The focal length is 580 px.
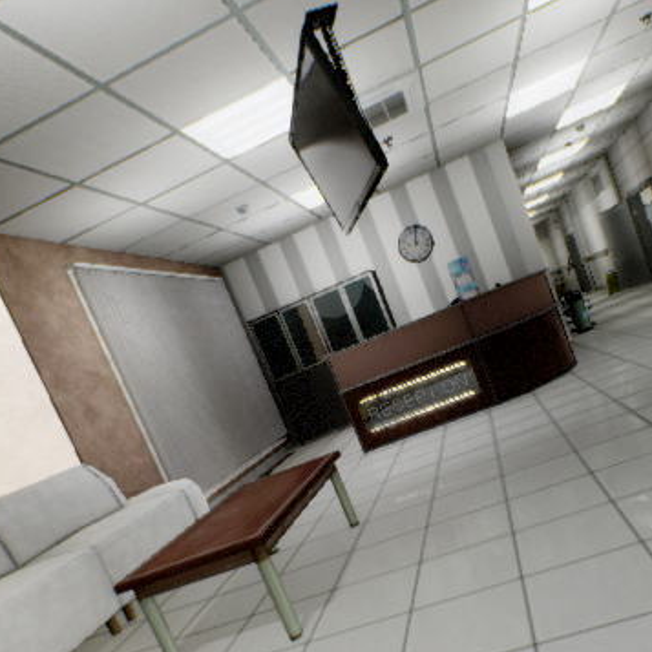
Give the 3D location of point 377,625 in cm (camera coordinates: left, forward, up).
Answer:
(-22, 234, -130)

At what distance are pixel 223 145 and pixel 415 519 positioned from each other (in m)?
3.88

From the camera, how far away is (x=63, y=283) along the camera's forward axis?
20.9 ft

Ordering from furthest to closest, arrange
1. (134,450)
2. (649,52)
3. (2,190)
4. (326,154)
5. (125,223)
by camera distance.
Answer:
(649,52) > (125,223) > (134,450) > (2,190) > (326,154)

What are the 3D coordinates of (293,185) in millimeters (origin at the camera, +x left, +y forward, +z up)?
(351, 7665, 1642)

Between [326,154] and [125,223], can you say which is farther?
[125,223]

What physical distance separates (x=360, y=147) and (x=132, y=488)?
13.2 ft

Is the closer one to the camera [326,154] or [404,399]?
[326,154]

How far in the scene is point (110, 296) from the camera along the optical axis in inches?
268

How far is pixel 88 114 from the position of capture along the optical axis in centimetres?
449

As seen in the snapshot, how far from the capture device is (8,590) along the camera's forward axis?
3.24 m

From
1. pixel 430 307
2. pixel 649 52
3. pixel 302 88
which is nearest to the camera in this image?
pixel 302 88

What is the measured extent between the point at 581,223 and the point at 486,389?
15049 millimetres

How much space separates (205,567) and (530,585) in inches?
57.6

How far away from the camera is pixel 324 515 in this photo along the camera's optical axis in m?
4.56

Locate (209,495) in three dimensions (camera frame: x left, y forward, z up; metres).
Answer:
(1.36, 6.84, -2.04)

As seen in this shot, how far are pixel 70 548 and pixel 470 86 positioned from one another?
5878 millimetres

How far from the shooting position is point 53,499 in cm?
459

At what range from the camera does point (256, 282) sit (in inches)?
409

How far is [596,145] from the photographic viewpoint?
12.8m

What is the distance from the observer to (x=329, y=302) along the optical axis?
31.2 ft

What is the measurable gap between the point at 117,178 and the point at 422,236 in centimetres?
524

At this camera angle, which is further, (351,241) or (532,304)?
(351,241)
